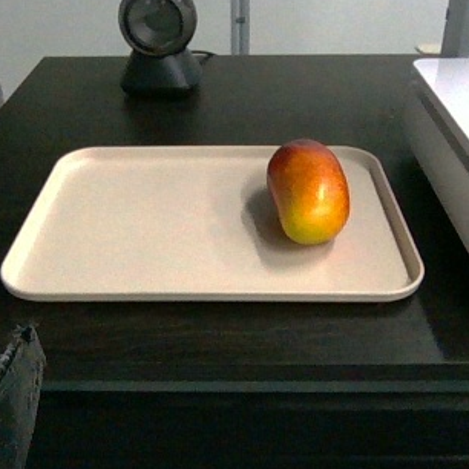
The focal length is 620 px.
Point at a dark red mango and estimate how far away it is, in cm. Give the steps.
Location: (308, 190)
Edge pixels: (274, 204), (347, 180)
Apparent size = √((347 - 274)² + (204 - 180)²) = 77 px
True size ≈ 5.8 cm
Distance from the camera = focal length · true size / apparent size = 620 · 5.8 / 77 = 46.7 cm
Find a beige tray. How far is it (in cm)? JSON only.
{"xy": [143, 245], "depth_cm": 48.2}
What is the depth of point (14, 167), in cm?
60.1
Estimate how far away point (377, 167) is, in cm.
55.9
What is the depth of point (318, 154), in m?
0.488
